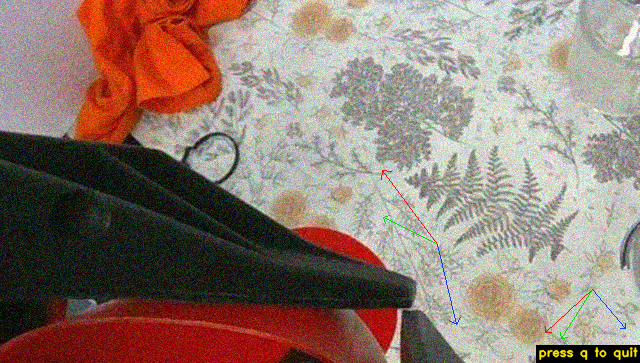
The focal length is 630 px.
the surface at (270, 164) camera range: 652 mm
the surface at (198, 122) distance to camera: 707 mm
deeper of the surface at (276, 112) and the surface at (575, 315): The surface at (276, 112)
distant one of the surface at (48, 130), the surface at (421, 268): The surface at (48, 130)
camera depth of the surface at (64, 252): 103 mm
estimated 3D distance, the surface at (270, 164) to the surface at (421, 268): 196 mm
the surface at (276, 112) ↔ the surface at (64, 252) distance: 576 mm
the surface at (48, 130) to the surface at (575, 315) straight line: 610 mm
